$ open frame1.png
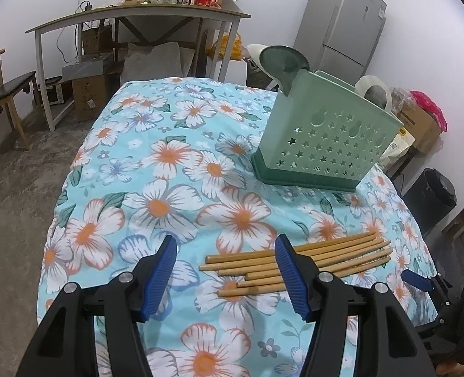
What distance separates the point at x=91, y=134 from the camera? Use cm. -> 23.3 centimeters
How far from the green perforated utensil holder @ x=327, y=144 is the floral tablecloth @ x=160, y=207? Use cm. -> 19.2 centimeters
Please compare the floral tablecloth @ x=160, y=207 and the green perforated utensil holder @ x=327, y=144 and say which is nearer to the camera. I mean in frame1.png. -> The floral tablecloth
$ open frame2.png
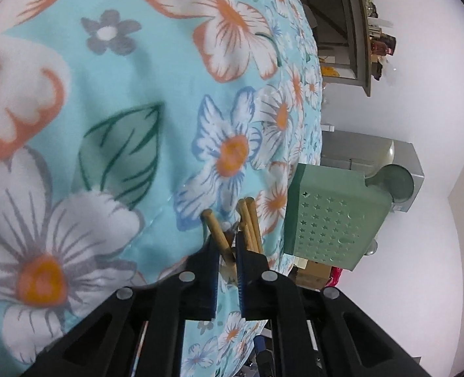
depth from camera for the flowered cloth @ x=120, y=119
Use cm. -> 4.1 centimeters
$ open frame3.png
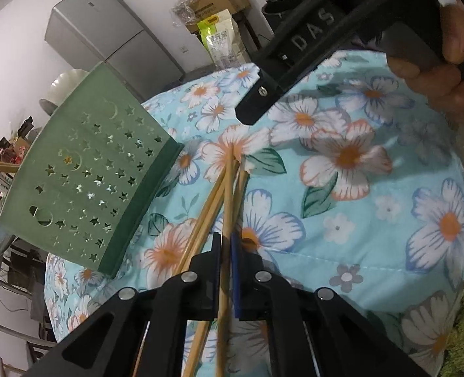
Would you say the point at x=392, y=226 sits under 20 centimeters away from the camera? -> Yes
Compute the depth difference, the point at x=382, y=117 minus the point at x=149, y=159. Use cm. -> -8.7 centimeters
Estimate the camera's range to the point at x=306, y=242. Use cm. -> 11.0 centimeters
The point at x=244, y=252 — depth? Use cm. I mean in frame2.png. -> 9.5 centimeters
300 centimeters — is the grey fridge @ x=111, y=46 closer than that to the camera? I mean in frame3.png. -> Yes
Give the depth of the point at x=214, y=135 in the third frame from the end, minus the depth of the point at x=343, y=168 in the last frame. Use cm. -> 14.1 centimeters
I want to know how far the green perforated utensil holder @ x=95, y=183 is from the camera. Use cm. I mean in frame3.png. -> 16.0 centimeters
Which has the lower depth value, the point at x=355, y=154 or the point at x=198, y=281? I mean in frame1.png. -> The point at x=198, y=281
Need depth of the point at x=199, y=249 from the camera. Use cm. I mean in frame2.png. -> 8.5 centimeters
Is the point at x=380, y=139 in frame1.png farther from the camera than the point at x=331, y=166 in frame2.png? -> No
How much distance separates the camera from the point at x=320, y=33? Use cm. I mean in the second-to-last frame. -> 123.1 centimeters
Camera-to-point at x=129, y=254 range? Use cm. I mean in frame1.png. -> 13.4 centimeters
